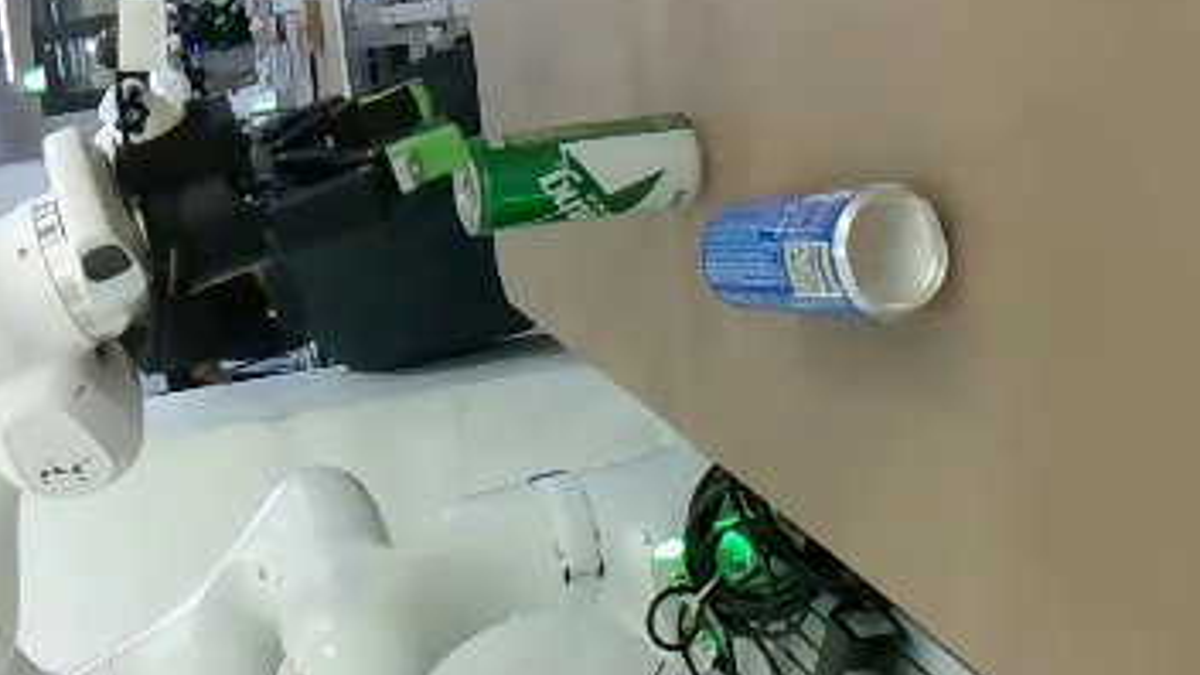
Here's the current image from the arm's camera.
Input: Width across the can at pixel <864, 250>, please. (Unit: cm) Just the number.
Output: 4.7
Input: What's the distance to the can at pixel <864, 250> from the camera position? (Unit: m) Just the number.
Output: 0.463
